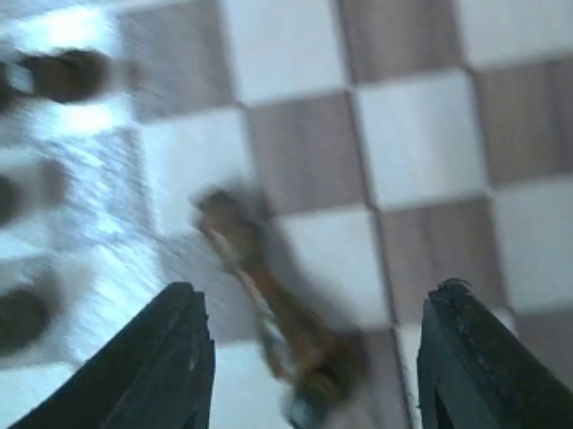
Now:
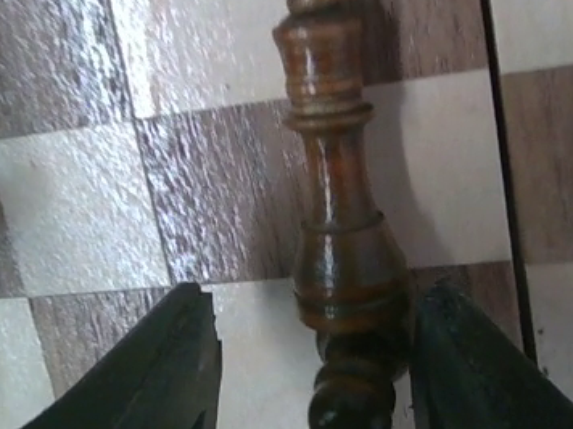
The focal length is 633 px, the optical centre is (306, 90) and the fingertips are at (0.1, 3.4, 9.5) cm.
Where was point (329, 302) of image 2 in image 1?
[282, 358]
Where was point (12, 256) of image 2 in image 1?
[64, 333]
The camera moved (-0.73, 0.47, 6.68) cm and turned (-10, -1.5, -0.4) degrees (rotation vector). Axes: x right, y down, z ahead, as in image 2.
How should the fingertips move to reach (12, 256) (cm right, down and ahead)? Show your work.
In image 1: (64, 333)
Lens distortion: small
Without the rotation = (64, 333) rotated by (10, 1.5, 0.4) degrees = (93, 210)
Shift in x = 93 - 12 = 81 px
Pixels from centre = 93 - 306 = -213 px
Depth = (focal length * move right - pixels from centre * move ahead) / shift = (633 * (-0.73) - (-213) * 6.68) / 81 = (-462.09 - (-1422.84)) / 81 = 960.75 / 81 = 11.9 cm
Right of the camera = (x - centre x) * depth / focal length = (12 - 306) * 11.9 / 633 = -5.5 cm
Down from the camera = (y - centre y) * depth / focal length = (256 - 90) * 11.9 / 633 = 3.1 cm
Offset = (right, down, depth) - fingertips = (-5.5, 3.1, 11.9) - (0.1, 3.4, 9.5) = (-5.6, -0.3, 2.4) cm
Between the fingers? no
